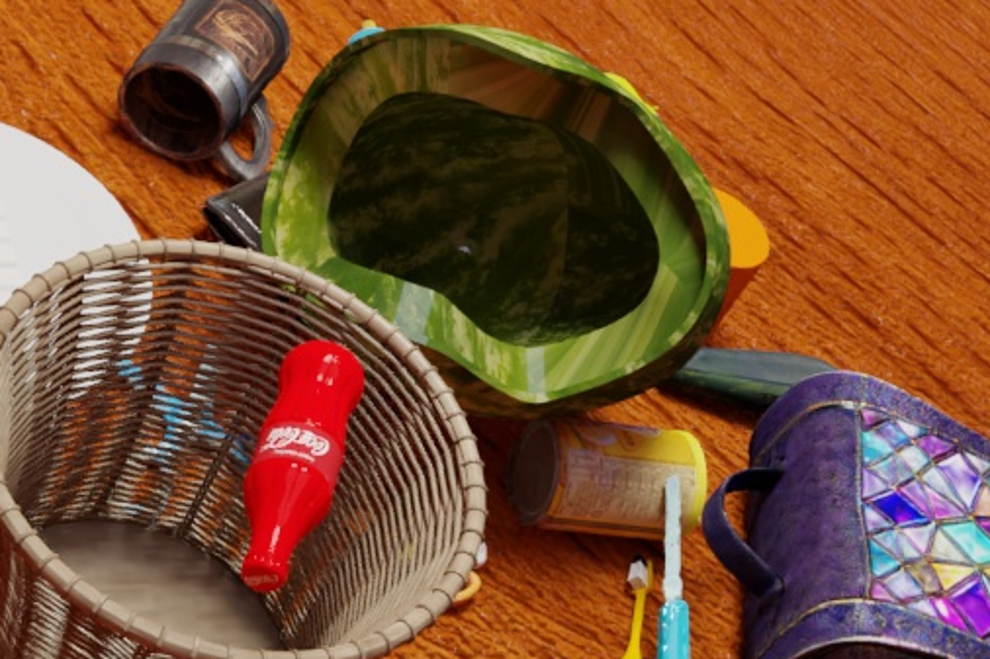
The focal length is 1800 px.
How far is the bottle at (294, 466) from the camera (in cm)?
72.2
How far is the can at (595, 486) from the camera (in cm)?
106.3
